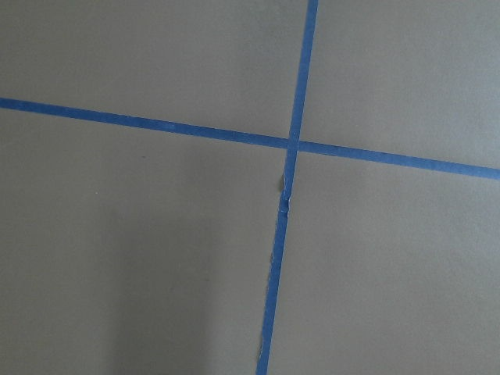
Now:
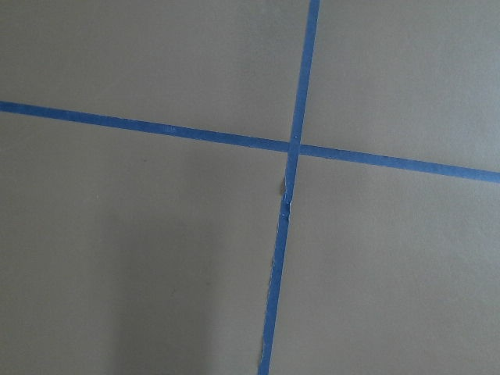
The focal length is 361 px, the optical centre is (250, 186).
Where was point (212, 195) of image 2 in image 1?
[211, 192]
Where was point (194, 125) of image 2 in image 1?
[194, 121]
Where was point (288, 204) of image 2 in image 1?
[287, 200]
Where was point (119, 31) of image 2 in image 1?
[118, 28]
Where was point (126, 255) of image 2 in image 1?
[126, 252]
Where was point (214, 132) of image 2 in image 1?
[213, 128]
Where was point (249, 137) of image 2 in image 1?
[248, 133]
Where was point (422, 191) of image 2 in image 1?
[420, 187]
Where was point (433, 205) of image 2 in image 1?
[432, 202]
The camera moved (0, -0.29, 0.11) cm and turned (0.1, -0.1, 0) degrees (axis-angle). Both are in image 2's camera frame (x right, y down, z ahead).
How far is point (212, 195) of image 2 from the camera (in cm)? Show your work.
Same point in image 1: (211, 192)
Lens distortion: small
With the camera's turn undone = (211, 192) rotated by (-0.1, 0.1, 0) degrees = (212, 193)
Parallax in y = 193 - 195 = -2 px, too small to triangulate
Depth ≈ 34.5 cm
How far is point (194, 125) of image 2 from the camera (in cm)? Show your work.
Same point in image 1: (194, 121)
Lens distortion: small
With the camera's turn undone = (194, 121) rotated by (-0.1, 0.1, 0) degrees = (195, 122)
Parallax in y = 122 - 125 = -3 px, too small to triangulate
Depth ≈ 35.0 cm
